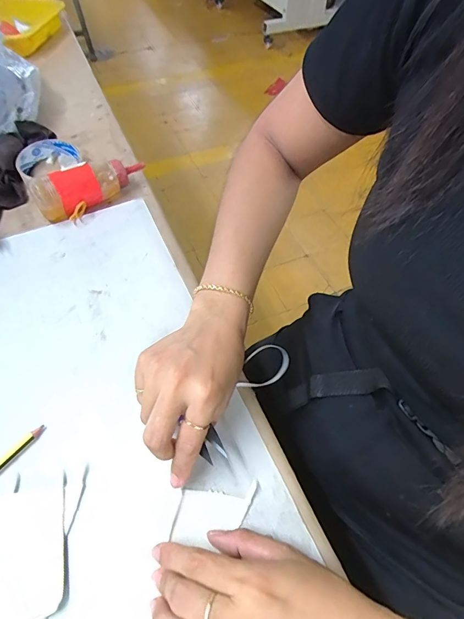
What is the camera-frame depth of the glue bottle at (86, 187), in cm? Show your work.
Edges: (32, 197), (144, 165)
Physical size across the line of sight ≈ 14.6 cm
Size in pixels = √((144 - 32)² + (197 - 165)²) = 116 px
Focal length ≈ 380 px
Depth = focal length · physical size / size in pixels = 380 · 14.6 / 116 = 47.8 cm
